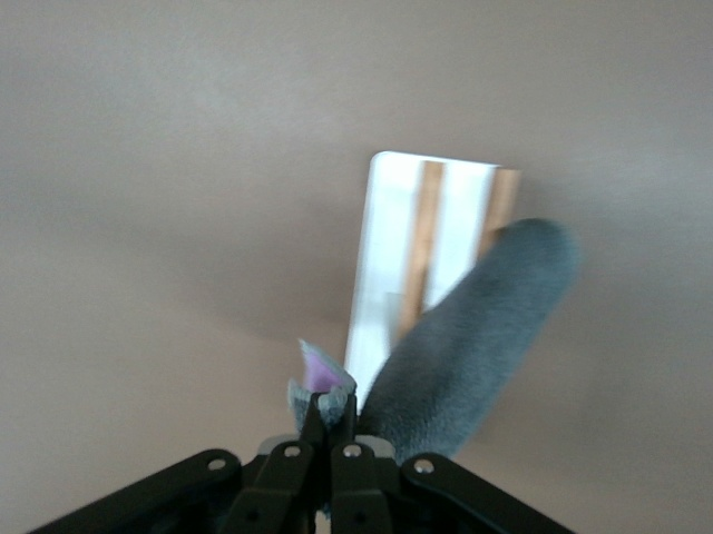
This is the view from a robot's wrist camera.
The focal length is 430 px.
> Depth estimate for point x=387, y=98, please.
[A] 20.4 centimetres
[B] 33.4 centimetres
[B]
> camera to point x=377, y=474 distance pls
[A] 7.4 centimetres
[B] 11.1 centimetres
[B]
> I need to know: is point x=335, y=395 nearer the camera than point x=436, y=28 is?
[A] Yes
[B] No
[A]
